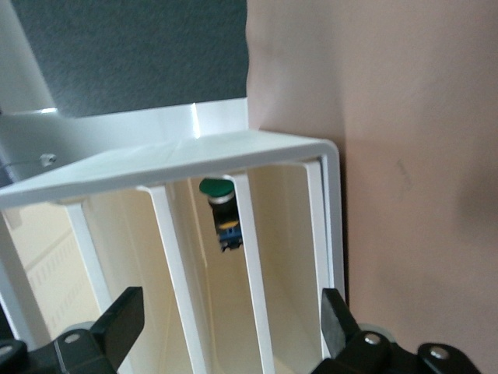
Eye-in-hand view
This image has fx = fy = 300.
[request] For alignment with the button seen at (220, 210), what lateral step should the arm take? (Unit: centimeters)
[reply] 2 left
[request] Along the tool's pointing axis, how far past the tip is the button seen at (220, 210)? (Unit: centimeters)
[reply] 14
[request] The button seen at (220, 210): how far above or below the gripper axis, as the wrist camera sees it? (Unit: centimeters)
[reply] 3 up
